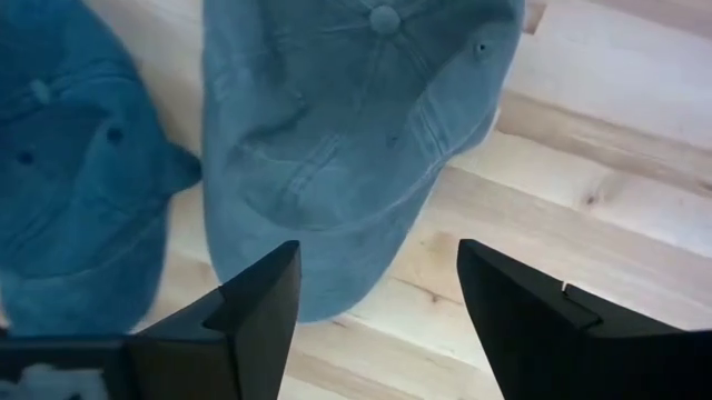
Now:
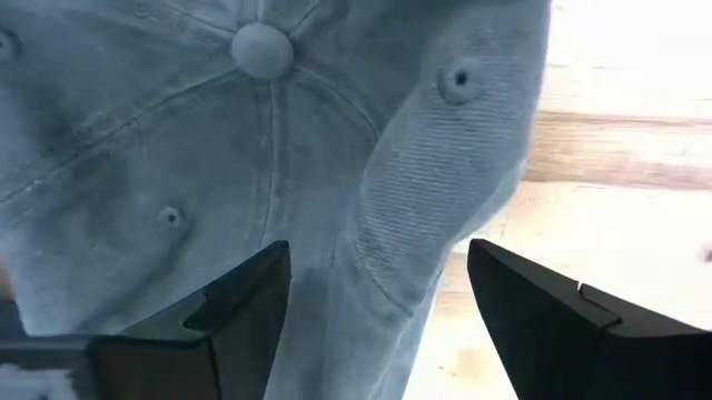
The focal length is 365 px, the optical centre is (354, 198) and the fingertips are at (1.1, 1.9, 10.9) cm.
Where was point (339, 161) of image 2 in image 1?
[400, 91]
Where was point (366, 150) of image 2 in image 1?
[421, 87]
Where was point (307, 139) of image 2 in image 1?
[388, 75]
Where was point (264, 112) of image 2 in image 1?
[370, 54]
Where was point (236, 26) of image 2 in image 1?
[376, 4]
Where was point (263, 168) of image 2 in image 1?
[358, 85]
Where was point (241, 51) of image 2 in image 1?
[375, 17]
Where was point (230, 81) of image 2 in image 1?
[357, 32]
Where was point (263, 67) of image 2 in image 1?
[380, 26]
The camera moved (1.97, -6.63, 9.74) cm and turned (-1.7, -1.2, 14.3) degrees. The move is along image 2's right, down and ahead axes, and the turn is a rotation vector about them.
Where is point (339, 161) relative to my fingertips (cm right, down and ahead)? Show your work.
Match in image 1: (400, 91)
Lens distortion: small
Corrected for the turn = (400, 91) rotated by (1.7, 1.2, -14.3) degrees = (379, 70)
Parallax in y = 70 - 161 = -91 px
Pixels from centre = 70 - 198 = -128 px
Depth = (focal length * move down - pixels from centre * move ahead) / parallax = (365 * (-6.63) - (-128) * 9.74) / (-91) = (-2419.95 - (-1246.72)) / (-91) = -1173.23 / (-91) = 12.9 cm
Right of the camera = (x - centre x) * depth / focal length = (339 - 354) * 12.9 / 365 = -0.5 cm
Down from the camera = (y - centre y) * depth / focal length = (161 - 198) * 12.9 / 365 = -1.3 cm
From the fingertips = (right, down, depth) - fingertips = (-0.5, -1.3, 12.9) - (1.1, 1.9, 10.9) = (-1.6, -3.2, 2.0) cm
Between the fingers? no
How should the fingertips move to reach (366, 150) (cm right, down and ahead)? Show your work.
Match in image 1: (421, 87)
Lens distortion: small
Corrected for the turn = (421, 87) rotated by (1.7, 1.2, -14.3) degrees = (398, 60)
Parallax in y = 60 - 150 = -90 px
Pixels from centre = 60 - 198 = -138 px
Depth = (focal length * move down - pixels from centre * move ahead) / parallax = (365 * (-6.63) - (-138) * 9.74) / (-90) = (-2419.95 - (-1344.12)) / (-90) = -1075.83 / (-90) = 12.0 cm
Right of the camera = (x - centre x) * depth / focal length = (366 - 354) * 12.0 / 365 = 0.4 cm
Down from the camera = (y - centre y) * depth / focal length = (150 - 198) * 12.0 / 365 = -1.6 cm
From the fingertips = (right, down, depth) - fingertips = (0.4, -1.6, 12.0) - (1.1, 1.9, 10.9) = (-0.7, -3.5, 1.1) cm
Between the fingers? no
